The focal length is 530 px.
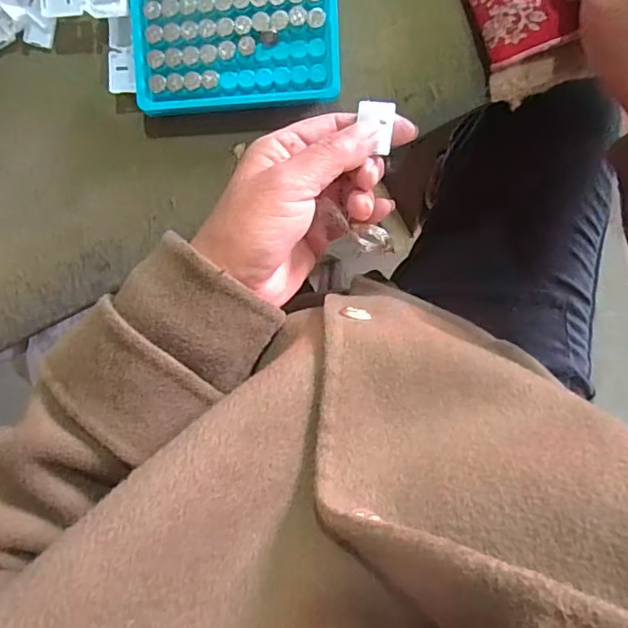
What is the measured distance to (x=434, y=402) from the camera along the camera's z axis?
0.242 metres

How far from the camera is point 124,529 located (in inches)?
7.06

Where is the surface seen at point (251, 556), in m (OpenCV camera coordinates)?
(-0.023, 0.087, 0.197)

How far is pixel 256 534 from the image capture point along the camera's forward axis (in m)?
0.202

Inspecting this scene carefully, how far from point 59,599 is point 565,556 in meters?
0.157

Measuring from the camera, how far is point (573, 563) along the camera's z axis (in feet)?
0.580

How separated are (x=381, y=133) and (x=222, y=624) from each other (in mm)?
225

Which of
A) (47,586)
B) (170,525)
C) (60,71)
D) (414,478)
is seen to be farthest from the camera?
(60,71)

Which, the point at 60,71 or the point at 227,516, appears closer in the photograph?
the point at 227,516

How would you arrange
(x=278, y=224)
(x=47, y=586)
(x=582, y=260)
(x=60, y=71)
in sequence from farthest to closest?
(x=582, y=260) → (x=60, y=71) → (x=278, y=224) → (x=47, y=586)

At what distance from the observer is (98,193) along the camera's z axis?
35.4 centimetres

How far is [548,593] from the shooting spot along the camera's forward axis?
0.124m

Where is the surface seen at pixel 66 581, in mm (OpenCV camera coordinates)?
(-76, 82, 166)

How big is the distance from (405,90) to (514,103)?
0.220 ft

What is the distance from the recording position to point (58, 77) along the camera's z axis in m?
0.341

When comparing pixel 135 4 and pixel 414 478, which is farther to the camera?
pixel 135 4

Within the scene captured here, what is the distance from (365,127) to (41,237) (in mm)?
240

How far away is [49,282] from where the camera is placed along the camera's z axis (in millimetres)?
363

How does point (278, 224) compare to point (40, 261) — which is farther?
point (40, 261)

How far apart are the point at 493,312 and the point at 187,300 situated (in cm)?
27.8

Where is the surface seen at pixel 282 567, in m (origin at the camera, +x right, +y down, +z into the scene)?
(-0.011, 0.089, 0.193)

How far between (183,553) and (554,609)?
4.62 inches

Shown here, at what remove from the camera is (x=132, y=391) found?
254mm
